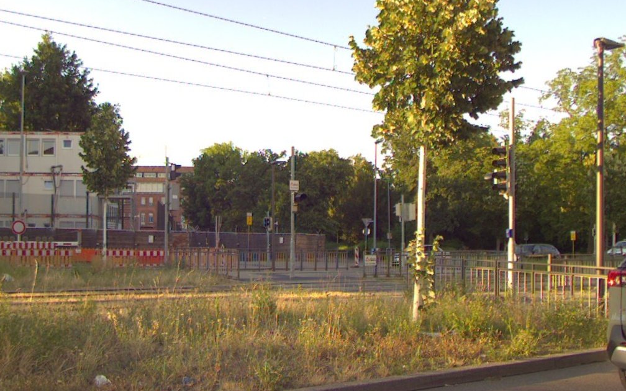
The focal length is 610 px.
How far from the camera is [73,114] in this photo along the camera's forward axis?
51.5 metres

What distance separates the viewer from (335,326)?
8.32 m

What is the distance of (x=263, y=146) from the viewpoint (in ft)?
233

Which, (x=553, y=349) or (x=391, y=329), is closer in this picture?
(x=553, y=349)

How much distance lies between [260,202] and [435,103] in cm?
5303

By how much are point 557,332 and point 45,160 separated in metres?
38.7

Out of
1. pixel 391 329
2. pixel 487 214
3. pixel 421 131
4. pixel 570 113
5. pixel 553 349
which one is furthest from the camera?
pixel 570 113

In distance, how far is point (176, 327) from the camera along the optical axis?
7926mm

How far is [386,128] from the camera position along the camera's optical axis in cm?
1035

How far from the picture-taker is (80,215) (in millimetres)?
40837

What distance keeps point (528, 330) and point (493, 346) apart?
1.65 m

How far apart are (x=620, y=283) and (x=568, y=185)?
6951 cm

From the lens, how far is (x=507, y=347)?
7.60 m

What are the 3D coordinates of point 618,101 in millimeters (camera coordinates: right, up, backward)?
(29300, 8731, -66518)

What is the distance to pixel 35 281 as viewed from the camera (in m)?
15.7

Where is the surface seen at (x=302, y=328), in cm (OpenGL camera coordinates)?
(-14, -145, -697)

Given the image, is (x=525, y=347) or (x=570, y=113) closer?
(x=525, y=347)

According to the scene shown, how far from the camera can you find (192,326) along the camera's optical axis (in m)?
7.67

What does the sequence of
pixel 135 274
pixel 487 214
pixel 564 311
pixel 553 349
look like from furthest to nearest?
1. pixel 487 214
2. pixel 135 274
3. pixel 564 311
4. pixel 553 349

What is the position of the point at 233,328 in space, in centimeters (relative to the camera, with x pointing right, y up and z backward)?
(-103, -165, -782)

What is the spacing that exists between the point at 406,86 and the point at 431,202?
57.9m

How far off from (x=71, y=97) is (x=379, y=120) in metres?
46.4

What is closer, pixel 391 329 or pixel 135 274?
pixel 391 329
